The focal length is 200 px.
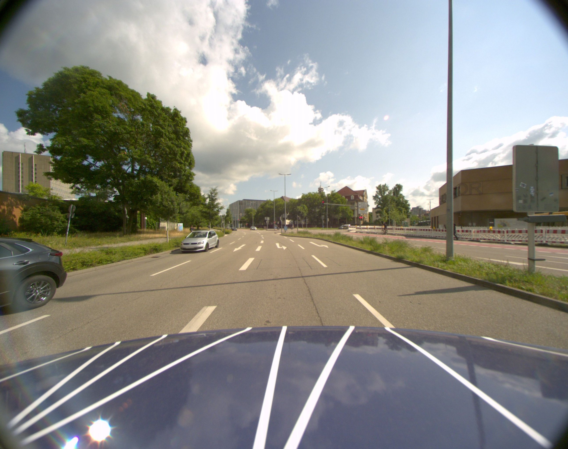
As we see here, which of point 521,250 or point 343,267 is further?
point 521,250

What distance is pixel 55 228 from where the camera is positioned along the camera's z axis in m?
23.0

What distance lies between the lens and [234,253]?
41.7 ft

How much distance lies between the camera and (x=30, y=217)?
2194 cm

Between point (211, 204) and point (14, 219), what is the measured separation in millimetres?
19328

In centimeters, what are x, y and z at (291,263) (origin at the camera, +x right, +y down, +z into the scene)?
(27, 163, 887)

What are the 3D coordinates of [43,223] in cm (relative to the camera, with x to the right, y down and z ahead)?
(-2721, -42, 2248)

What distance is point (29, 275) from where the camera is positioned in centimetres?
406

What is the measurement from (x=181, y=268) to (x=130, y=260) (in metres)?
3.71

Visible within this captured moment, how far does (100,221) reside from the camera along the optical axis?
2960 cm

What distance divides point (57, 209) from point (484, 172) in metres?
48.9

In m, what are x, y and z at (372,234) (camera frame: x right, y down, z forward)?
(12.61, 1.17, 28.67)

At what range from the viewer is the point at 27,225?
21750 millimetres

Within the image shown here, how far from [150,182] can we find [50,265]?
720 inches

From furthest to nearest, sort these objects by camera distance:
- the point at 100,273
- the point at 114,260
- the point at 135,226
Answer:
1. the point at 135,226
2. the point at 114,260
3. the point at 100,273

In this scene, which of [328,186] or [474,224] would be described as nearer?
[474,224]

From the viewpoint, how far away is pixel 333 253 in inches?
448

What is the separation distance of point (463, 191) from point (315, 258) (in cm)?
2348

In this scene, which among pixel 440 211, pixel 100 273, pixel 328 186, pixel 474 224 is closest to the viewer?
pixel 100 273

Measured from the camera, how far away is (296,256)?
10.8 meters

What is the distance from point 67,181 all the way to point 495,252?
132 ft

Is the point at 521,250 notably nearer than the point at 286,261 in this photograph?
No

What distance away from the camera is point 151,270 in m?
8.47
